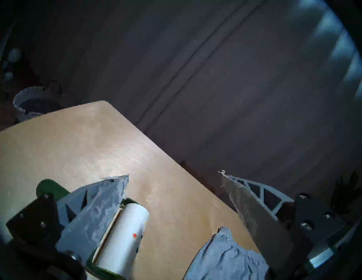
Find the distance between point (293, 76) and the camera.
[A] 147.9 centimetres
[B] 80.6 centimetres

B

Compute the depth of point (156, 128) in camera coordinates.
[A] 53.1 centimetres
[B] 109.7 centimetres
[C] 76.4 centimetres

B

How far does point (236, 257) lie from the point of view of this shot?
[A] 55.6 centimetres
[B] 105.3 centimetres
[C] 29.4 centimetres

C

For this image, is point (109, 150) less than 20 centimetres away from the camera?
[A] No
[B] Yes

A

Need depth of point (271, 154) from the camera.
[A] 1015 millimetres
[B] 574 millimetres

A

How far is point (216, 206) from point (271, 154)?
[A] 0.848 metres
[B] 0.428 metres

A

